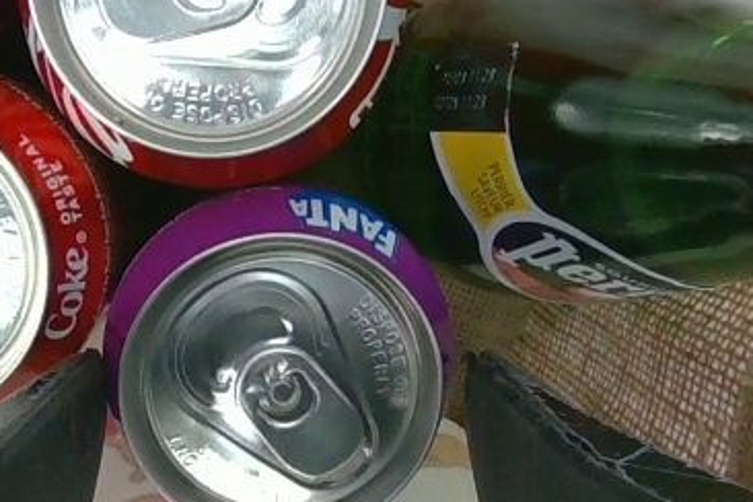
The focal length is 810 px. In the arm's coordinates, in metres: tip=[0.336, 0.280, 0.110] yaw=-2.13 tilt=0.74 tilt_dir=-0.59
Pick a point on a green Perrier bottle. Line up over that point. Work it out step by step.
Green Perrier bottle: pixel (583, 134)
Where the gripper would land: (282, 381)
Gap right in the image ≈ 0.038 m
Gap up in the image ≈ 0.044 m
Image right, in the arm's axes = (cos(yaw), sin(yaw)) = (cos(-2.13), sin(-2.13)) = (-0.531, -0.848)
Image up, in the arm's axes = (-sin(yaw), cos(yaw)) = (0.848, -0.531)
Move = gap right × image right + gap up × image up = 0.038 × (-0.531, -0.848) + 0.044 × (0.848, -0.531) = (0.017, -0.056) m
Goal = tip + move = (0.336, 0.280) + (0.017, -0.056) = (0.353, 0.224) m
Length of the move = √(0.017² + (-0.056)²) = 0.059 m
Lined up before moving (within 0.02 m)? 0.059 ≥ 0.02, so no
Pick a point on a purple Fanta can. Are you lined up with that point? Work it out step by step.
Purple Fanta can: pixel (280, 330)
Where the gripper would land: (282, 381)
Gap right in the image ≈ 0.000 m
Gap up in the image ≈ 0.014 m
Image right, in the arm's axes = (cos(yaw), sin(yaw)) = (cos(-2.13), sin(-2.13)) = (-0.531, -0.848)
Image up, in the arm's axes = (-sin(yaw), cos(yaw)) = (0.848, -0.531)
Move = gap right × image right + gap up × image up = 0.000 × (-0.531, -0.848) + 0.014 × (0.848, -0.531) = (0.012, -0.007) m
Goal = tip + move = (0.336, 0.280) + (0.012, -0.007) = (0.348, 0.273) m
Length of the move = √(0.012² + (-0.007)²) = 0.014 m
Lined up (within 0.02 m)? 0.014 < 0.02, so yes
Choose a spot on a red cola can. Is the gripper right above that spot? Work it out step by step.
Red cola can: pixel (212, 9)
Where the gripper would land: (282, 381)
Gap right in the image ≈ -0.011 m
Gap up in the image ≈ 0.063 m
Image right, in the arm's axes = (cos(yaw), sin(yaw)) = (cos(-2.13), sin(-2.13)) = (-0.531, -0.848)
Image up, in the arm's axes = (-sin(yaw), cos(yaw)) = (0.848, -0.531)
Move = gap right × image right + gap up × image up = -0.011 × (-0.531, -0.848) + 0.063 × (0.848, -0.531) = (0.059, -0.024) m
Goal = tip + move = (0.336, 0.280) + (0.059, -0.024) = (0.395, 0.256) m
Length of the move = √(0.059² + (-0.024)²) = 0.064 m
Lined up (within 0.02 m)? 0.064 ≥ 0.02, so no
